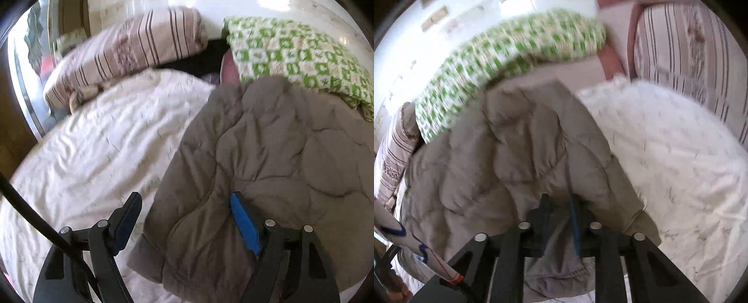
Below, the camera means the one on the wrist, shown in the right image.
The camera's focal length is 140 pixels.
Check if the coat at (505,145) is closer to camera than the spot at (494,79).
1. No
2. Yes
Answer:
2
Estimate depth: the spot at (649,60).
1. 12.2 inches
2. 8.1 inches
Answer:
1
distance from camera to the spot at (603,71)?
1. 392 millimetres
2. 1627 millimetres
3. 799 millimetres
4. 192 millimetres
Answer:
1
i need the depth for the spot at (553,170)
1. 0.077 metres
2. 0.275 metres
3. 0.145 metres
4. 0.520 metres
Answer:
3
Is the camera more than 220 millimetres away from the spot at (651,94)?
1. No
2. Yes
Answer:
2
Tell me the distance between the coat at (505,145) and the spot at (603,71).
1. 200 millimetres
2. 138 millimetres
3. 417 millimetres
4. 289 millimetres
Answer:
3
